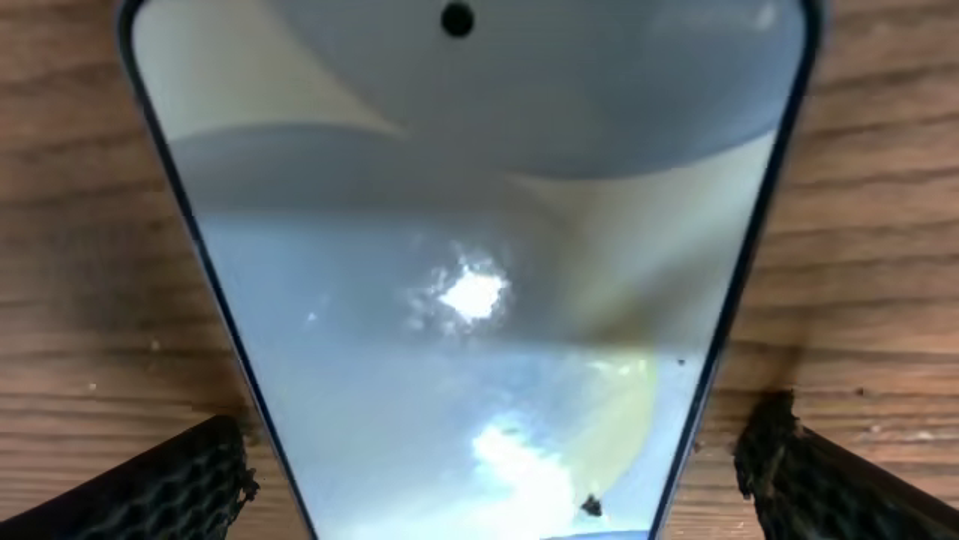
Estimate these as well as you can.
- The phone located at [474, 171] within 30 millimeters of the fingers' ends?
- no
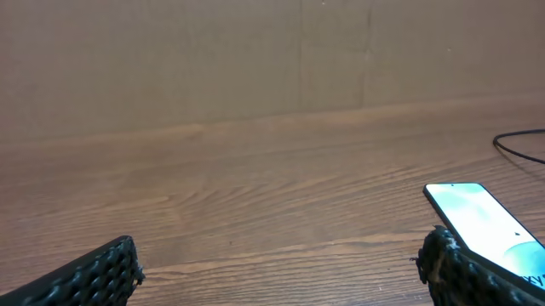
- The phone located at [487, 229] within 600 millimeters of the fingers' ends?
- yes
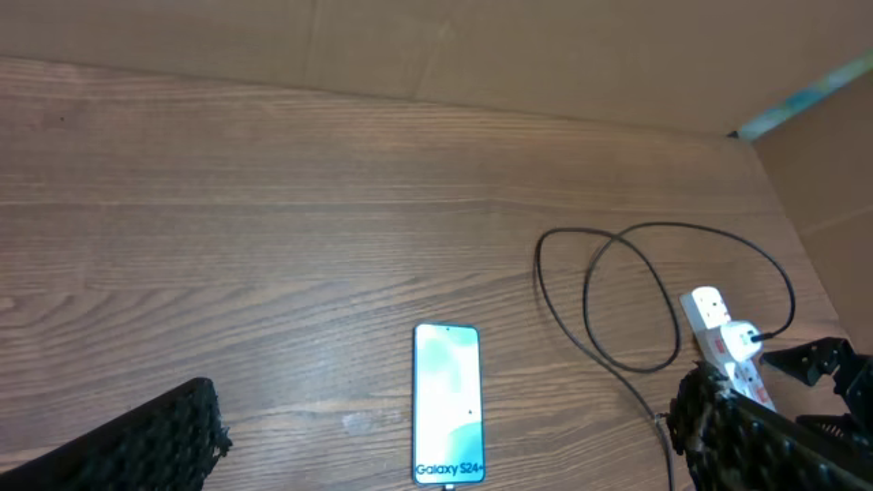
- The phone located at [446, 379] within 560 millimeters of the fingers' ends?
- yes
